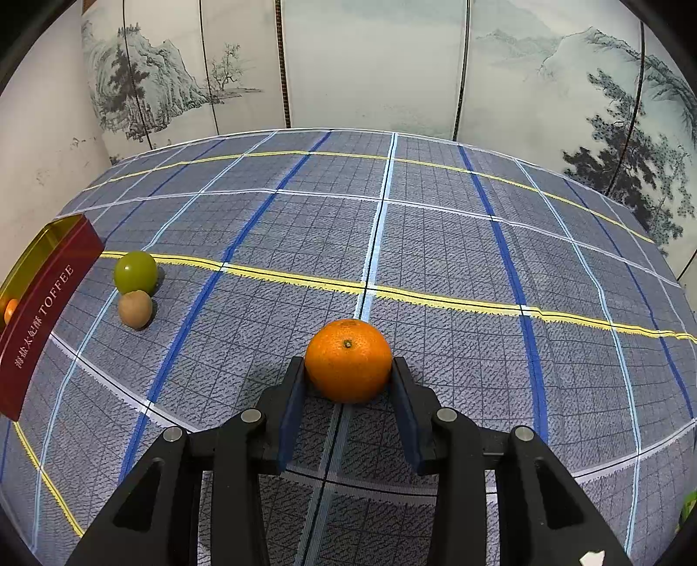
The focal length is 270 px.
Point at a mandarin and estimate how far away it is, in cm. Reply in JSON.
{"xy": [347, 356], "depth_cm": 10.5}
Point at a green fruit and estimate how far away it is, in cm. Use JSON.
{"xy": [136, 270], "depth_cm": 14.3}
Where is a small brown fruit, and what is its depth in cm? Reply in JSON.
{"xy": [136, 303], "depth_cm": 13.3}
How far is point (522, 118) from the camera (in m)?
0.471
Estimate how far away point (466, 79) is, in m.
0.469
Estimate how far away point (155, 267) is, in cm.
16.0
